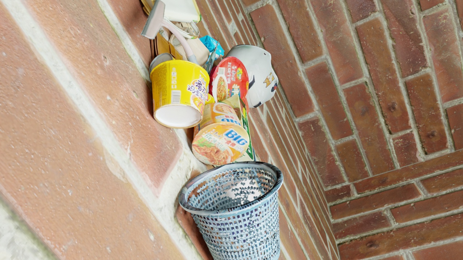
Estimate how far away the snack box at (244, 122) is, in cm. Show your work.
Opposite edges: (231, 96), (247, 161)
Real size ≈ 20.6 cm
Apparent size = √((247 − 231)² + (161 − 96)²) = 67 px
Focal length ≈ 330 px
Depth = focal length × real size ÷ apparent size = 330 × 20.6 ÷ 67 = 101.5 cm
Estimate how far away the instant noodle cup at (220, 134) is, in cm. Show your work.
Opposite edges: (219, 102), (219, 165)
Real size ≈ 17.1 cm
Apparent size = 165 − 102 = 63 px
Depth = focal length × real size ÷ apparent size = 330 × 17.1 ÷ 63 = 89.6 cm
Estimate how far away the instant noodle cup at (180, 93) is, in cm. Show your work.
Opposite edges: (179, 59), (179, 128)
Real size ≈ 15.7 cm
Apparent size = 128 − 59 = 69 px
Depth = focal length × real size ÷ apparent size = 330 × 15.7 ÷ 69 = 75.1 cm
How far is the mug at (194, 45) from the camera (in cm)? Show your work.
Opposite edges: (175, 22), (204, 64)
Real size ≈ 15.7 cm
Apparent size = √((204 − 175)² + (64 − 22)²) = 51 px
Depth = focal length × real size ÷ apparent size = 330 × 15.7 ÷ 51 = 101.6 cm
